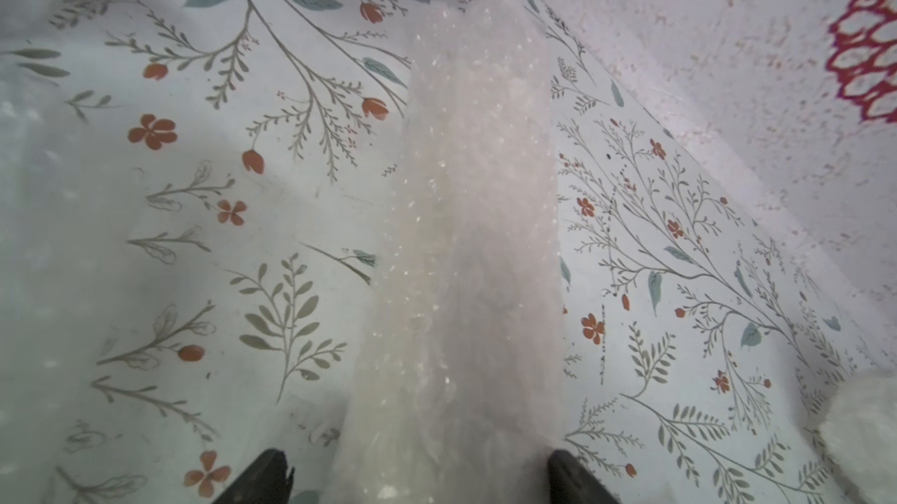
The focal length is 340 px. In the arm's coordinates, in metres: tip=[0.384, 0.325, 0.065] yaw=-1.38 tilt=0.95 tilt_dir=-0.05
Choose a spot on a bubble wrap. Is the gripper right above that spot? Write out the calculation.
Bubble wrap: pixel (30, 226)
Spot straight below the gripper: (380, 467)
Gap right in the picture ~ -0.131 m
Gap up in the picture ~ 0.070 m
Picture right, in the arm's axes = (cos(yaw), sin(yaw)) = (cos(-1.38), sin(-1.38)) = (0.190, -0.982)
Picture up, in the arm's axes = (-sin(yaw), cos(yaw)) = (0.982, 0.190)
Move = gap right * picture right + gap up * picture up = -0.131 * (0.190, -0.982) + 0.070 * (0.982, 0.190) = (0.044, 0.142) m
New position = tip + move = (0.384, 0.325) + (0.044, 0.142) = (0.428, 0.467) m
Distance to move = sqrt(0.044**2 + 0.142**2) = 0.149 m
Lined up (within 0.02 m)? 0.149 >= 0.02, so no
